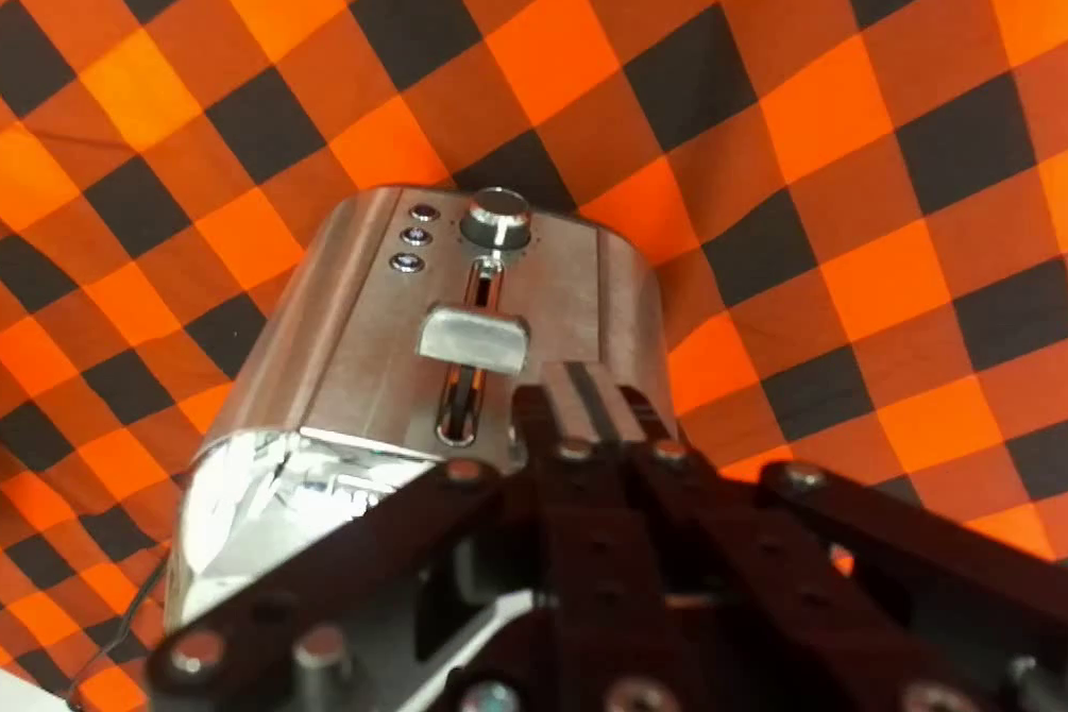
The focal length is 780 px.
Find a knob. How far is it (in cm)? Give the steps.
Location: (498, 218)
Endpoints: (461, 219), (530, 219)
Apparent size = 530 - 461 = 69 px
Real size ≈ 2.5 cm
Distance = focal length · real size / apparent size = 780 · 2.5 / 69 = 28.3 cm
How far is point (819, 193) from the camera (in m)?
0.308
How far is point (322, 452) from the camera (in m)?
0.206
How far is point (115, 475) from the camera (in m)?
0.469
